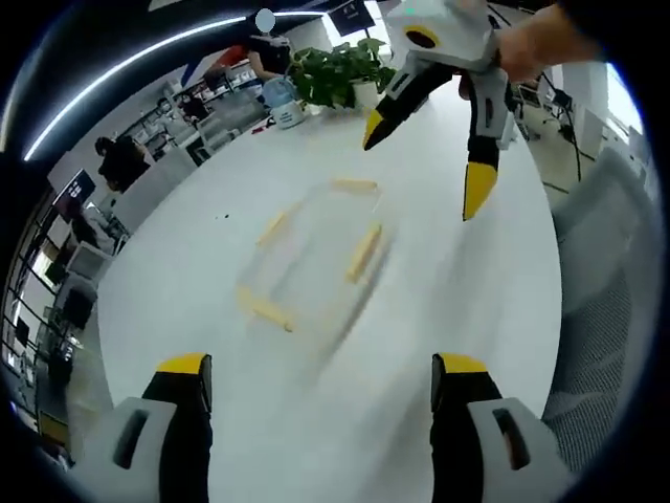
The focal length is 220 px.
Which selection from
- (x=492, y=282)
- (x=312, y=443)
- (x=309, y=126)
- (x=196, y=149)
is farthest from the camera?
(x=196, y=149)

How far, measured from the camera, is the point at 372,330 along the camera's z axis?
0.21 meters

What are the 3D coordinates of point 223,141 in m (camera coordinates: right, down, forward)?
(-1.273, -1.344, 2.193)

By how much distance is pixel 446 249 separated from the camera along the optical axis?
241mm

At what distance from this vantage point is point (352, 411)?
0.536 feet

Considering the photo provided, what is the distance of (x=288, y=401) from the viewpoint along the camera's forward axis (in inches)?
7.17

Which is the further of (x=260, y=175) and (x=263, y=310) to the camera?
(x=260, y=175)

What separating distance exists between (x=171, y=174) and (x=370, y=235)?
39.67 inches

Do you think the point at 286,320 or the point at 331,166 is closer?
the point at 286,320

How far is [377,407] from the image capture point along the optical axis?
160 mm

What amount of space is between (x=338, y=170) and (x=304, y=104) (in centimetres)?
54.9

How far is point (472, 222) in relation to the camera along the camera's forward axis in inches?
9.94

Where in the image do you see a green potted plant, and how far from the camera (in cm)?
[340, 73], 49.5 cm

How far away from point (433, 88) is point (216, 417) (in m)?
0.43

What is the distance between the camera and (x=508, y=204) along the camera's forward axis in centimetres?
25.0

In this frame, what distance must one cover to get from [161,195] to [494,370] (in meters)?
1.16

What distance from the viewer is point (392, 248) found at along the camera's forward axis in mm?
265

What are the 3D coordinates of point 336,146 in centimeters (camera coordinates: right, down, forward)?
(1.7, -26.3, 49.7)
